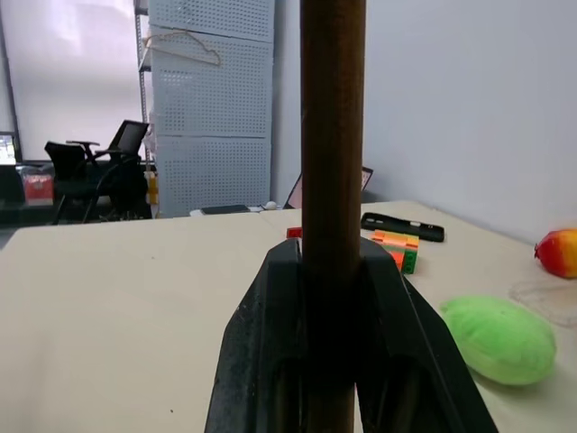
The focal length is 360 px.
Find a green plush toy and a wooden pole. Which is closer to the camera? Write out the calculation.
Green plush toy: pixel (503, 340), depth ~ 27.1 cm
Wooden pole: pixel (331, 23), depth ~ 6.3 cm
Compare the depths: 6.3 < 27.1
Closer to the camera: wooden pole
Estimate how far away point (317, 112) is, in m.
0.067
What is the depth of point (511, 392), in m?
0.277
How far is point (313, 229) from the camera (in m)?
0.072
